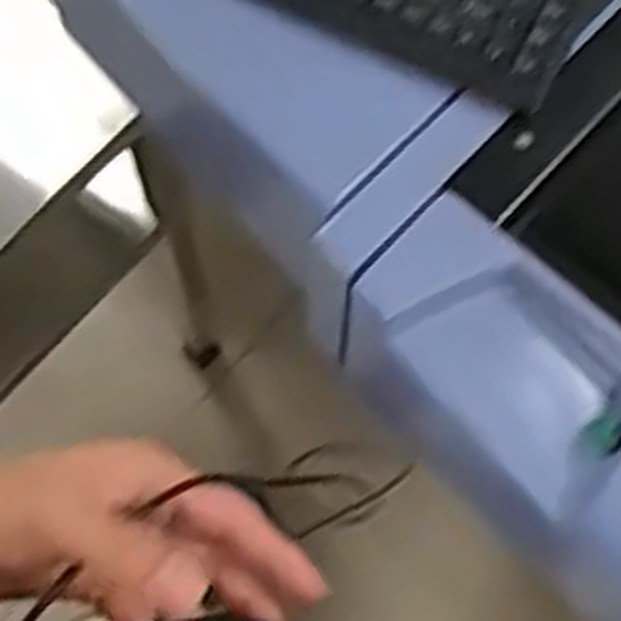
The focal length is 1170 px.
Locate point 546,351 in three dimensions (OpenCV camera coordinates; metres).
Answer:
(0.123, 0.021, 0.612)

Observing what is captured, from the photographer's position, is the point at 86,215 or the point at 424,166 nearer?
the point at 424,166

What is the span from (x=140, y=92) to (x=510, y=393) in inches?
17.10

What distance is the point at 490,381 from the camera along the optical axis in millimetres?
613

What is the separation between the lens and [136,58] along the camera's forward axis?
0.869 m

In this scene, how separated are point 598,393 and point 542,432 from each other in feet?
0.117

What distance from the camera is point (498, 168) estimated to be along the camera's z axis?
621mm

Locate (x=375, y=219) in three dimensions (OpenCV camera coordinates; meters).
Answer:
(0.034, -0.047, 0.610)

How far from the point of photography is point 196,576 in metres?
0.409

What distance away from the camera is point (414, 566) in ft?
4.459

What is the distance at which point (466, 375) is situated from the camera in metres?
0.613

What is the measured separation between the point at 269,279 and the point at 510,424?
89.2cm

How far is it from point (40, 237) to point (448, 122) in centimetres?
43.5

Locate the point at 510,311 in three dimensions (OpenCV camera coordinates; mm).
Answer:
(104, 0, 610)

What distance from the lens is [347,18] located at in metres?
0.642

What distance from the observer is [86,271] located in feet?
3.479

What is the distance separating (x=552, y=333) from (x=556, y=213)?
6.5cm

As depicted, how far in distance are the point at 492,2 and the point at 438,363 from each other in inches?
7.88

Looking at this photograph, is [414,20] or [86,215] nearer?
[414,20]

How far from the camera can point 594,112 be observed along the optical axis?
2.080 ft
